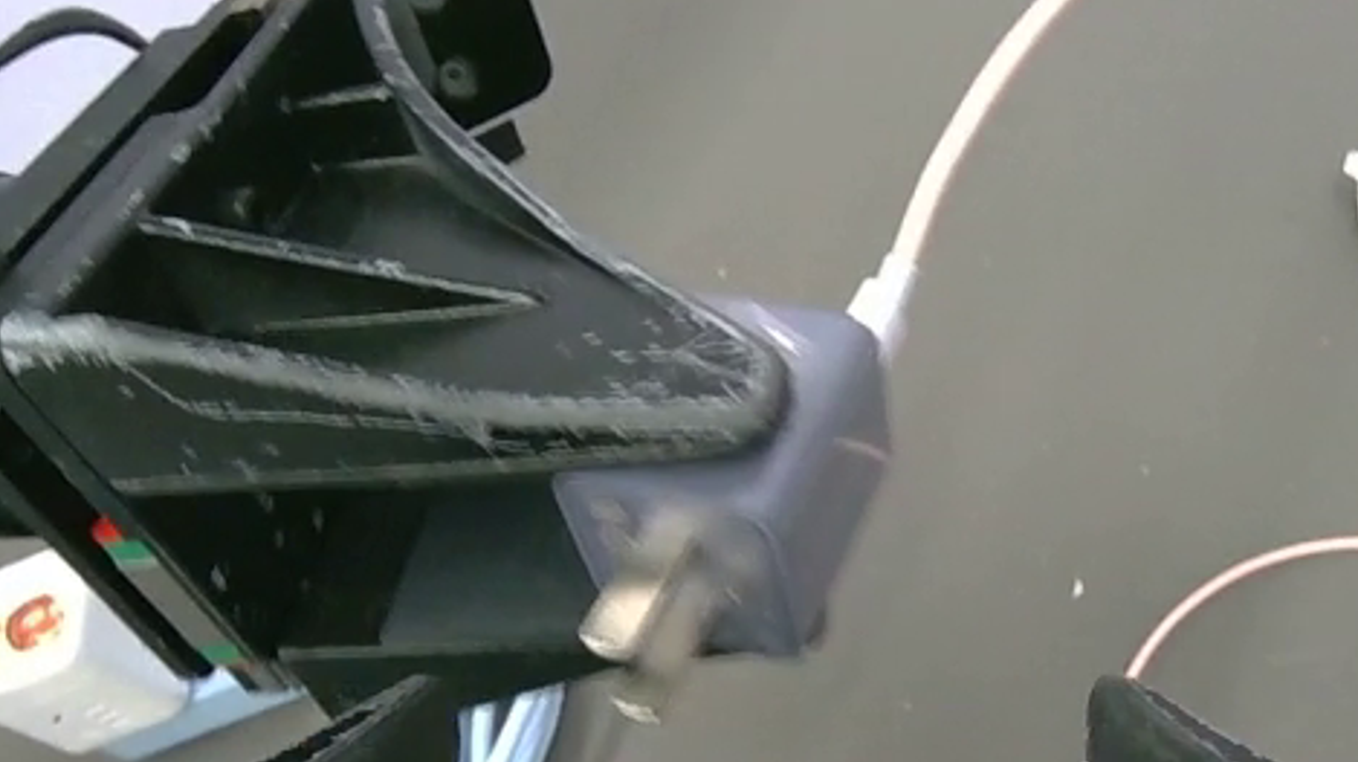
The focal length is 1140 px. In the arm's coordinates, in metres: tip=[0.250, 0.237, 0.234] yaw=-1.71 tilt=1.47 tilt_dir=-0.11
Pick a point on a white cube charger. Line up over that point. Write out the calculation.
White cube charger: at (50, 664)
Going straight down, the gripper lands at: (770, 705)
Gap right in the picture ~ -0.311 m
Gap up in the picture ~ 0.122 m
Picture right, in the arm's axes = (cos(yaw), sin(yaw)) = (cos(-1.71), sin(-1.71)) = (-0.139, -0.990)
Picture up, in the arm's axes = (-sin(yaw), cos(yaw)) = (0.990, -0.139)
Move = gap right * picture right + gap up * picture up = -0.311 * (-0.139, -0.990) + 0.122 * (0.990, -0.139) = (0.164, 0.291) m
New position = tip + move = (0.250, 0.237) + (0.164, 0.291) = (0.414, 0.528) m
Distance to move = sqrt(0.164**2 + 0.291**2) = 0.334 m
Lined up to begin with (within 0.02 m)? 0.334 >= 0.02, so no
